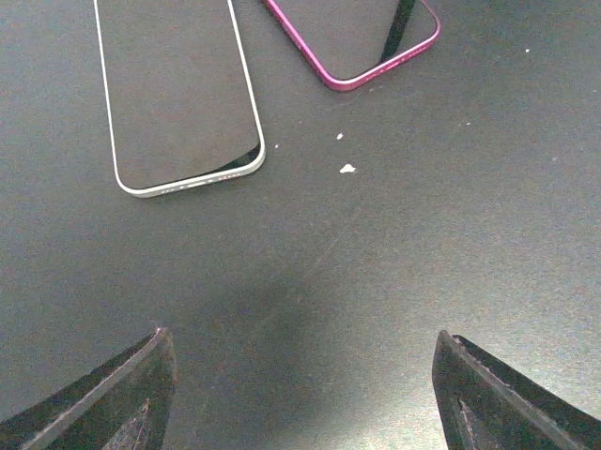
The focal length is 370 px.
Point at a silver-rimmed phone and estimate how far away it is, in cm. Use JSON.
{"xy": [178, 94], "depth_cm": 19.0}
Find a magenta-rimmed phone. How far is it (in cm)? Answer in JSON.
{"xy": [357, 37], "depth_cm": 19.3}
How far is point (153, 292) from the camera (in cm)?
16.3
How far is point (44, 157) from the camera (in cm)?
18.1
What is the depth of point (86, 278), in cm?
16.4
